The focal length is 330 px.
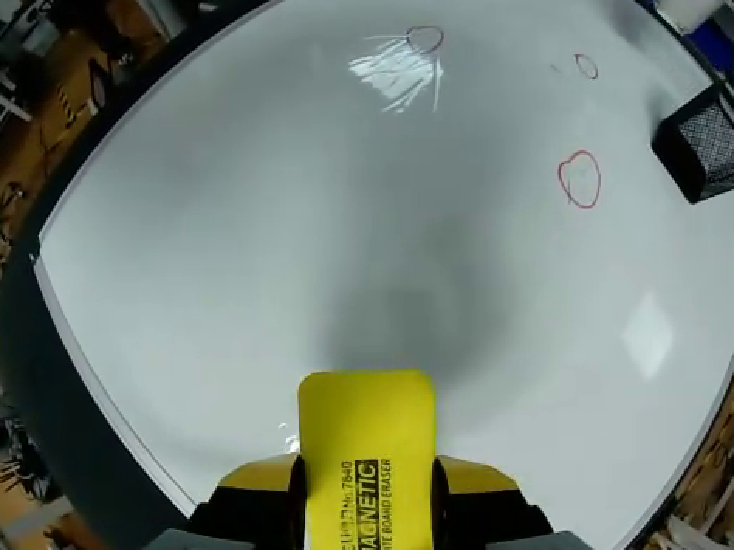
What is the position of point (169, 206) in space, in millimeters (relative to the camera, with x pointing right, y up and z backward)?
(-134, 51, -192)

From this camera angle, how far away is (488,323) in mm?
174

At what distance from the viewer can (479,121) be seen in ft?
0.642

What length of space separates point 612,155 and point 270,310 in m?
0.275

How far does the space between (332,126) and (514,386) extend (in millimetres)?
196

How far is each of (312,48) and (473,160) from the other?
0.504ft

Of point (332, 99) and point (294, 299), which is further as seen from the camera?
point (332, 99)

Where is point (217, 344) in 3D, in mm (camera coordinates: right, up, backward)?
(-89, -39, -176)

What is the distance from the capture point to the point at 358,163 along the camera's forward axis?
191 mm

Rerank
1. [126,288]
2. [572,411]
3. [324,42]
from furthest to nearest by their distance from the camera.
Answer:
[324,42]
[126,288]
[572,411]

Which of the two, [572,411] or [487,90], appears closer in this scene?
[572,411]

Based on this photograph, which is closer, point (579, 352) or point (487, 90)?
point (579, 352)

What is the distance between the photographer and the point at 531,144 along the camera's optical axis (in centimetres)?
19.3

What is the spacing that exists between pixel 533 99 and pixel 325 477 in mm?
268

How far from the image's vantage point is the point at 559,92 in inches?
7.95

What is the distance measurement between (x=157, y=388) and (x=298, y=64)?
250mm

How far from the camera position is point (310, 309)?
0.178 meters

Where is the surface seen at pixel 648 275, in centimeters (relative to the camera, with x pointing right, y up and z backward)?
(20.8, 0.9, -17.7)

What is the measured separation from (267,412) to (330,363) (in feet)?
0.158

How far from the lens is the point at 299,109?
200mm

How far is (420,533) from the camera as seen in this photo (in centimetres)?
8.2

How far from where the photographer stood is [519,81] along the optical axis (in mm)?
203

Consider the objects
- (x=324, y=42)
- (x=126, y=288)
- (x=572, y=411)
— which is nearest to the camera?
(x=572, y=411)
